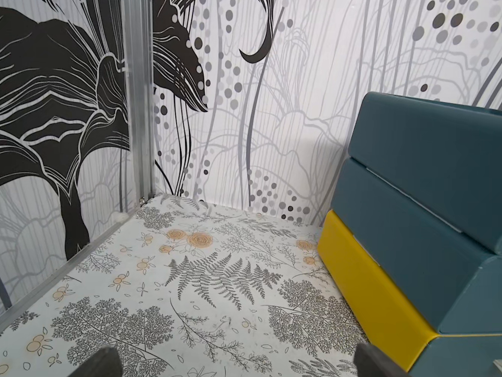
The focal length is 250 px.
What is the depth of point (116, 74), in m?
0.387
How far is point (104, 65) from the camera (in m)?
0.363
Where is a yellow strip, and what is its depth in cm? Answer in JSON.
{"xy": [399, 331], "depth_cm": 23.2}
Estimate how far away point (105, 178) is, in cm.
41.5
